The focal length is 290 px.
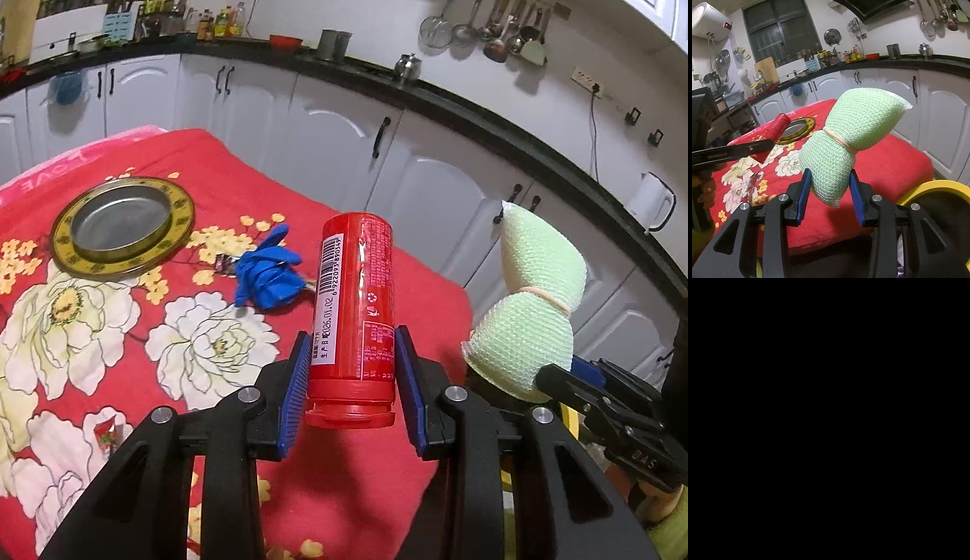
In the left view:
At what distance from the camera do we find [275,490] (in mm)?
159

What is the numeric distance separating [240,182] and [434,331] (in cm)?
33.4

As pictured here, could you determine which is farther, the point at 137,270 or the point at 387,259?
the point at 137,270

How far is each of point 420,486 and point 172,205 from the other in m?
0.387

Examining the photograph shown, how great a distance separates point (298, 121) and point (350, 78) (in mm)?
249

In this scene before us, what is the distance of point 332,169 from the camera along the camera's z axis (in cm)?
90.1

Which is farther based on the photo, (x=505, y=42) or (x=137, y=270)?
(x=505, y=42)

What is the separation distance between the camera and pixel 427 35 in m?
0.906

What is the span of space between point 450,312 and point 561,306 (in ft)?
0.651

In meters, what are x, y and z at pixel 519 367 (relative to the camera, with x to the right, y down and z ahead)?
(0.101, 0.051, 0.143)

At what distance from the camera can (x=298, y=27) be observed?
1.149m

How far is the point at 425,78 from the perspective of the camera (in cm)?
104.2

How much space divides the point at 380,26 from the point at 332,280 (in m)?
1.472

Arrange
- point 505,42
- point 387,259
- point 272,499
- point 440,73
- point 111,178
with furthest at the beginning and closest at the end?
1. point 440,73
2. point 505,42
3. point 111,178
4. point 272,499
5. point 387,259

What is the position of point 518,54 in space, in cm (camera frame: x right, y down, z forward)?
(68.4, -88.0, 74.2)

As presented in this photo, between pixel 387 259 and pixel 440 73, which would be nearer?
pixel 387 259

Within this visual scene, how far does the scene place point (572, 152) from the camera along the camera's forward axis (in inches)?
33.45

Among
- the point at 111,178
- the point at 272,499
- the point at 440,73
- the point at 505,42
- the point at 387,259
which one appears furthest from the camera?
the point at 440,73

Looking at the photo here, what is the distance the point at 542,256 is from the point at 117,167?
544mm

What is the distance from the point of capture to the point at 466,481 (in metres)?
0.047

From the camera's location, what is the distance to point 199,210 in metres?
0.328

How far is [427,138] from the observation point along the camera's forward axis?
69.1 cm

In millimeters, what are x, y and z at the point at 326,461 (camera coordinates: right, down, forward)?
(-13, 133, 186)
